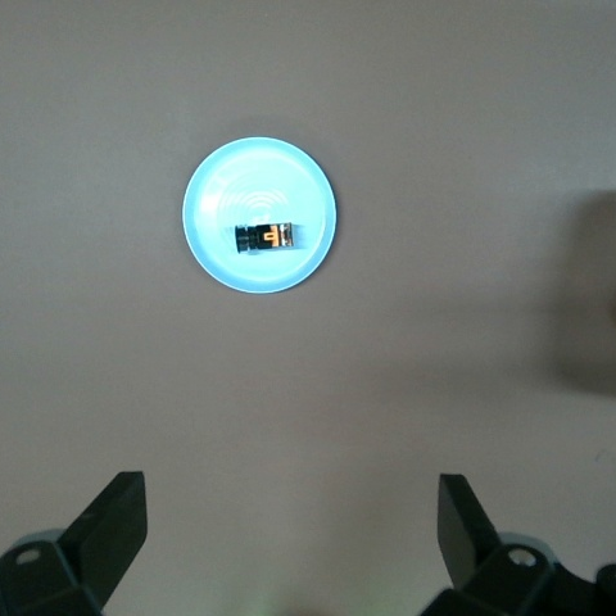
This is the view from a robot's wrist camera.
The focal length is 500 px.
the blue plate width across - 18.5 cm
